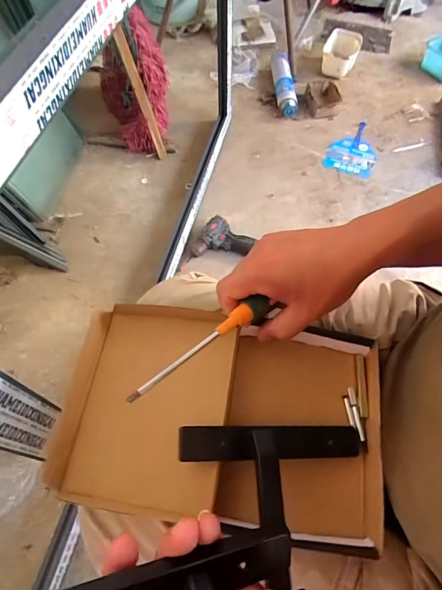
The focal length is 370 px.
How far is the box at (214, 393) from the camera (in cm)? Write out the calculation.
Opposite edges: (48, 445), (383, 496)
True size ≈ 33.5 cm
Apparent size = √((383 − 48)² + (496 − 445)²) = 339 px
Depth = focal length × true size ÷ apparent size = 370 × 33.5 ÷ 339 = 36.6 cm
